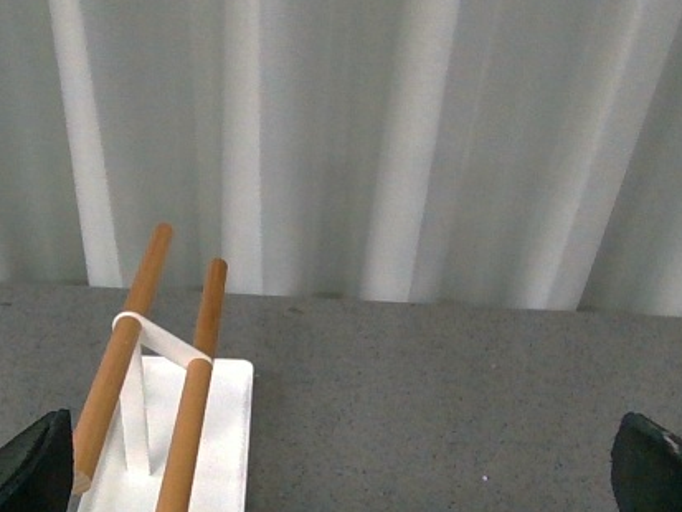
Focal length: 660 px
Prompt: Depth estimate for the surface at (537, 354), please. Tell me briefly.
Response: It's 62.7 cm away.

Prompt: In three-dimensional space, how far apart are the surface at (537, 354) and the surface at (435, 200)? Tell me briefly.
Response: Somewhere around 17.2 cm.

Prompt: Find the distance between the surface at (545, 241) and the surface at (644, 222). Tell me briefly.
Response: They're about 10.6 cm apart.

Prompt: Let me know whether the surface at (435, 200) is farther from the camera than 50 cm. True or false?
Response: True

Prompt: Say the depth of the surface at (532, 83). Tell me briefly.
Response: Roughly 60.6 cm from the viewpoint.

Prompt: what depth is the surface at (306, 237) at
Tell me briefly.
Response: The camera is 66.0 cm from the surface at (306, 237).

Prompt: Given 150 cm, is the surface at (545, 241) nearer the camera than that? True or false?
Response: True

